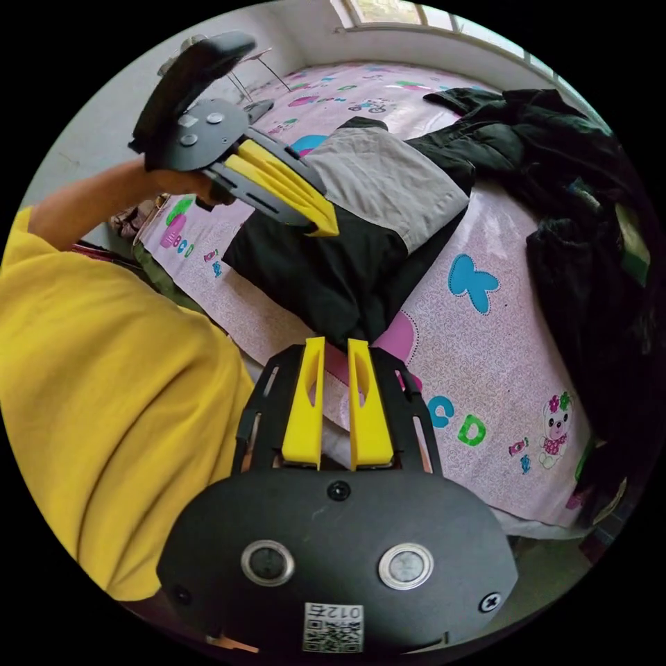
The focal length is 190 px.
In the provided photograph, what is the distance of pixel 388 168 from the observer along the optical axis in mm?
193

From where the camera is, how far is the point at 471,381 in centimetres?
20.2

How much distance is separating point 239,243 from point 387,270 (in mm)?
226

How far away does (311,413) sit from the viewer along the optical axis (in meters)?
0.07

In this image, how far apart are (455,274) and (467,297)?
0.03 m

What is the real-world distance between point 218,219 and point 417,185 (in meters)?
0.40

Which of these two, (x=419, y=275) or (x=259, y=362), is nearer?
(x=419, y=275)

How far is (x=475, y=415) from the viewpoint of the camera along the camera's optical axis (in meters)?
0.19

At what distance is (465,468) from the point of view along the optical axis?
18.0 centimetres

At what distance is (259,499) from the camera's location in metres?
0.04

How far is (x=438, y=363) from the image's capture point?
21.3 centimetres

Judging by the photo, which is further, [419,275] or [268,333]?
[268,333]

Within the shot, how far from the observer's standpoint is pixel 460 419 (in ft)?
0.65

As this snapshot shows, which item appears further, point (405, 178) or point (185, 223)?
point (185, 223)

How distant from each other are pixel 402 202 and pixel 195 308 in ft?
1.26

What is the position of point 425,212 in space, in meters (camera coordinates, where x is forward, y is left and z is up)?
(0.177, -0.104, 0.144)

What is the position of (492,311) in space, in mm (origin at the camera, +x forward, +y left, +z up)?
(205, -212, 39)

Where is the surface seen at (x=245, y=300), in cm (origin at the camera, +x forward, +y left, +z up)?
(28.4, 14.0, 6.3)

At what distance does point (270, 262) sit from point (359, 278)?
4.63 inches

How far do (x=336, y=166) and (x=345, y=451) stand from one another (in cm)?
39.4

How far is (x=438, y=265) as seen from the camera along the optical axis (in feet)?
0.71
